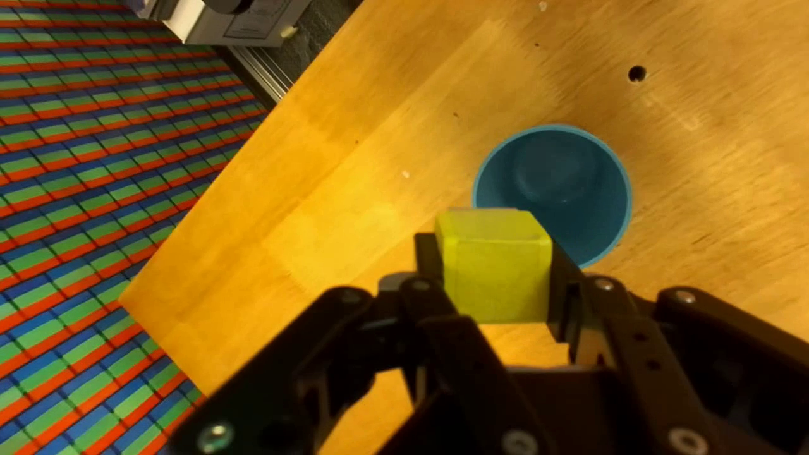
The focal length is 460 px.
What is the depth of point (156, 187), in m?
0.700
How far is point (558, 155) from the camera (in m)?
0.306
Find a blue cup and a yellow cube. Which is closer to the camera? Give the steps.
Blue cup: at (587, 215), depth ≈ 28.8 cm
Yellow cube: at (497, 281), depth ≈ 14.5 cm
Compare the depths: 14.5 < 28.8
Answer: yellow cube
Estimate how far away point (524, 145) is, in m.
0.302
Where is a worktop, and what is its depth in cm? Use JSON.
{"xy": [329, 222], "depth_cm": 38.6}
